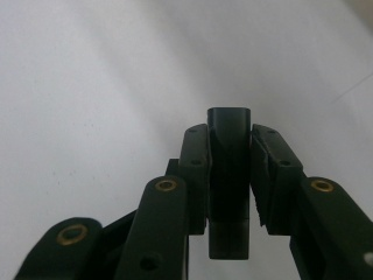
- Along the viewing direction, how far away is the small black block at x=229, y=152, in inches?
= 3.7
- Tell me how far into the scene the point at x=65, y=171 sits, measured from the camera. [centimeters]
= 14.9
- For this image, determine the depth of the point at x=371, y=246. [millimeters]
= 47
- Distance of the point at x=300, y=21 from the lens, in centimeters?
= 16.0
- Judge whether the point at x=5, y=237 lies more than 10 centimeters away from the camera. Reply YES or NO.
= YES
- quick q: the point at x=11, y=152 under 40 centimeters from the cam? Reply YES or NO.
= YES
